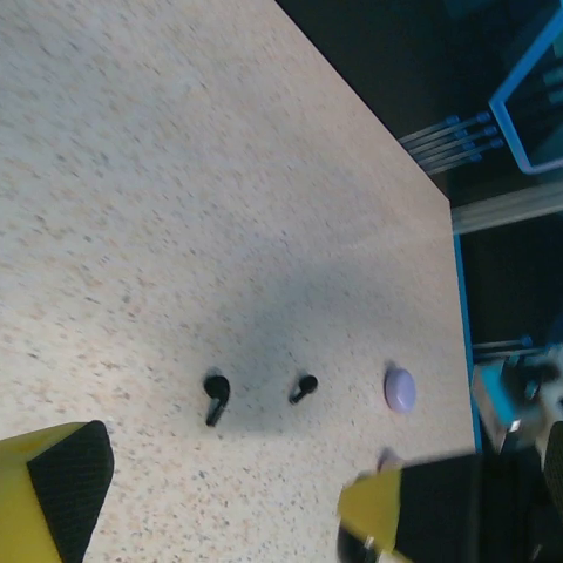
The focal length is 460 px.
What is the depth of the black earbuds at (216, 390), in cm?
29.3
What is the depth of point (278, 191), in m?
0.41
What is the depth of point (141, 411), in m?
0.26
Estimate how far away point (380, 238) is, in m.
0.58
